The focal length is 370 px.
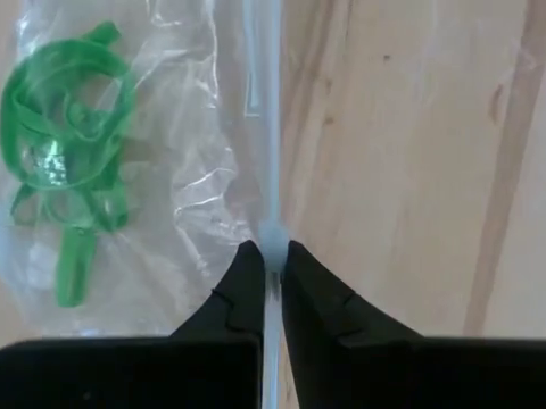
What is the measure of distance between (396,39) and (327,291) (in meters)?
0.146

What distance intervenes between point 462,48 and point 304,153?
0.309 feet

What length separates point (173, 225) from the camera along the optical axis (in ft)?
0.512

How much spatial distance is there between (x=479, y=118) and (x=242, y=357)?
0.623ft

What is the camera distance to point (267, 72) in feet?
0.542

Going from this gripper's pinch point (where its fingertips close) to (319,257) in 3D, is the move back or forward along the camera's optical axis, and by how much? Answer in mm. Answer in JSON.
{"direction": "forward", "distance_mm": 59}

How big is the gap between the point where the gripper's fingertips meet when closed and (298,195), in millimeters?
63

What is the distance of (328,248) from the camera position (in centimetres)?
17.0

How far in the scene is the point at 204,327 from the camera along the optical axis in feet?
0.200

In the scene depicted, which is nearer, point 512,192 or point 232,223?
point 232,223

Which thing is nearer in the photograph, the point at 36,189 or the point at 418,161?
the point at 36,189

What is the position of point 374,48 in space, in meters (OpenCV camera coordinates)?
(0.047, -0.073, 0.176)

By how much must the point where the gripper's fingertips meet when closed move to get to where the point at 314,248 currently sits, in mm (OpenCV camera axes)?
(17, 2, 59)

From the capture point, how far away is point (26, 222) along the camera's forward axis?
0.143 meters

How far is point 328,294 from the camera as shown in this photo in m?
0.077

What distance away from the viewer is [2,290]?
0.142 m

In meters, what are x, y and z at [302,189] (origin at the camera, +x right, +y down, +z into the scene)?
(0.013, -0.007, 0.168)

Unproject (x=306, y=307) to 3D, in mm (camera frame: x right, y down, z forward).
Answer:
(7, 21, 77)

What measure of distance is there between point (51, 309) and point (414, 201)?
167mm

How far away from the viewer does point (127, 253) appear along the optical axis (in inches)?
5.98

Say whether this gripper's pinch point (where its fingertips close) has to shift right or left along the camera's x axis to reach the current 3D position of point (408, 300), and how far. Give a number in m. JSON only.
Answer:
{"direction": "right", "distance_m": 0.062}

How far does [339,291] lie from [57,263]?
0.123m

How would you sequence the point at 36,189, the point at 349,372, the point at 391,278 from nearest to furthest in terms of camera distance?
the point at 349,372 → the point at 36,189 → the point at 391,278

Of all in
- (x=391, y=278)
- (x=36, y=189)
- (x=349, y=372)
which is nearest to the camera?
(x=349, y=372)

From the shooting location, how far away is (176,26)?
15.8 centimetres

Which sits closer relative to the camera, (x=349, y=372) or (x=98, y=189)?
(x=349, y=372)

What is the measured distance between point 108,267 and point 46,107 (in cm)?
7.1
